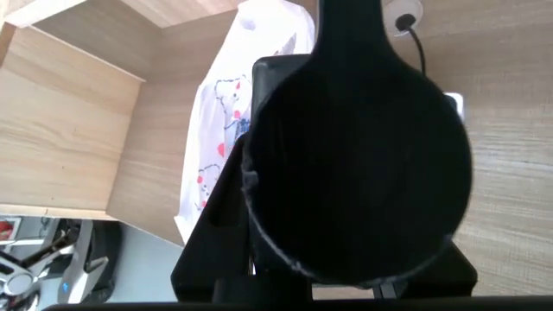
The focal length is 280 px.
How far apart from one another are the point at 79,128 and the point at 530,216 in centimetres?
74.9

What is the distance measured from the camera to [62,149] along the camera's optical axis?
576 millimetres

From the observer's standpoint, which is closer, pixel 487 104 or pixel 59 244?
pixel 487 104

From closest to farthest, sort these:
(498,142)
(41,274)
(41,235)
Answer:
(498,142), (41,274), (41,235)

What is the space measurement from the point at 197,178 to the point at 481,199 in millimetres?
350

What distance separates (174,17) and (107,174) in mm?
399

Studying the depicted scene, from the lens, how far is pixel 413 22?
1.240 ft

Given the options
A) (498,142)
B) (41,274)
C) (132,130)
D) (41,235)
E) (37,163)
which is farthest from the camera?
(41,235)

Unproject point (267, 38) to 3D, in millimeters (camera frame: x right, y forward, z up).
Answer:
(-11, 392, 162)

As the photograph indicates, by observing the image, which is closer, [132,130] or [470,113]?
[470,113]

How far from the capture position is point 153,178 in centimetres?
58.8

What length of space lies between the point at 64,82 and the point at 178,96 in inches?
8.69

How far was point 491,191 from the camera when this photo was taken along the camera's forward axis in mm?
290

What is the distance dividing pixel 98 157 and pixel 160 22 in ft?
1.163

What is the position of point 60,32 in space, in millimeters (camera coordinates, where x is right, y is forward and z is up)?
(-412, 535, 235)

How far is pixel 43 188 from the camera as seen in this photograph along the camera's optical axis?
21.87 inches

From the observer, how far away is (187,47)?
647 millimetres

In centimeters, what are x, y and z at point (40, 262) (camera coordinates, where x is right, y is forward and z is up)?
(-142.7, 169.3, -65.2)

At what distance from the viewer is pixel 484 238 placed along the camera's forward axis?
283 millimetres

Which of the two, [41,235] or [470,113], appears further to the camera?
[41,235]

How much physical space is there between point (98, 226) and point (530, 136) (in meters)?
2.009

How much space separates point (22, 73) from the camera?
20.02 inches

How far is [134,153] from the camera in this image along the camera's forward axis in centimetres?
64.8
